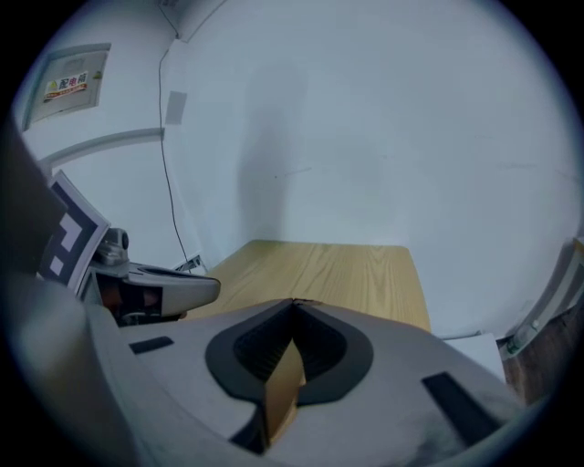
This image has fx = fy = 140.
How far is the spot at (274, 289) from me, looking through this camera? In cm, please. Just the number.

31.3

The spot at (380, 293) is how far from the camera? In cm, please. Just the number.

23.0

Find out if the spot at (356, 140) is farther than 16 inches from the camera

No.

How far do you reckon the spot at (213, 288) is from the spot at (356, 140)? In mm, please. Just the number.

415

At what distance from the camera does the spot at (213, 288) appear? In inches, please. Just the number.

5.7

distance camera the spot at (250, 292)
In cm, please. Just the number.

31.7

